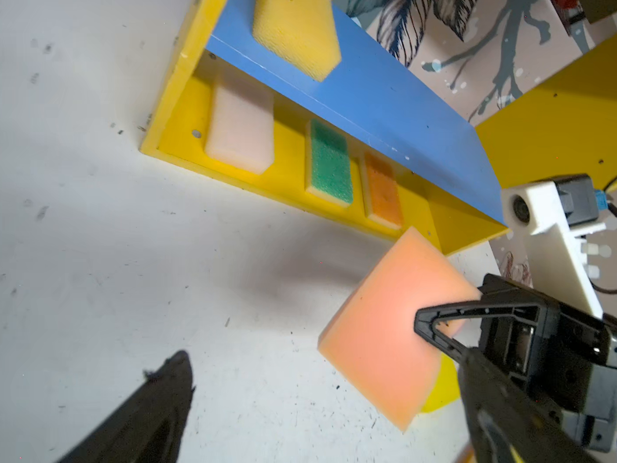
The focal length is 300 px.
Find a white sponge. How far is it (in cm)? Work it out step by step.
Pixel: (239, 141)
Opposite edges: (211, 115), (273, 124)
Size in pixels = sqrt((273 - 211)**2 + (124 - 115)**2) = 63 px
Physical size ~ 7.2 cm
Depth = focal length * physical size / size in pixels = 300 * 7.2 / 63 = 34.3 cm
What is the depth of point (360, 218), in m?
0.437
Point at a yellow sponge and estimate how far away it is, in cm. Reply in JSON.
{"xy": [295, 20], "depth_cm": 23.1}
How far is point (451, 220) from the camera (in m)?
0.555
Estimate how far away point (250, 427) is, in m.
0.239
